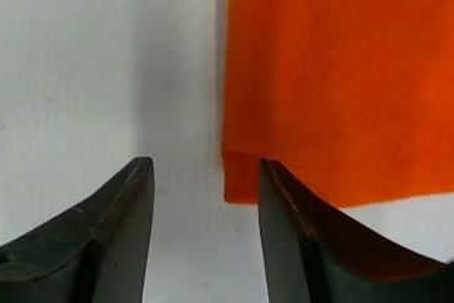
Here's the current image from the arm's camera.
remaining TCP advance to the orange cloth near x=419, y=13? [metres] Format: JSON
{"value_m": 0.037}

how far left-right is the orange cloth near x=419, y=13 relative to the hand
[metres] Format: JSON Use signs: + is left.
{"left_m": -0.066}

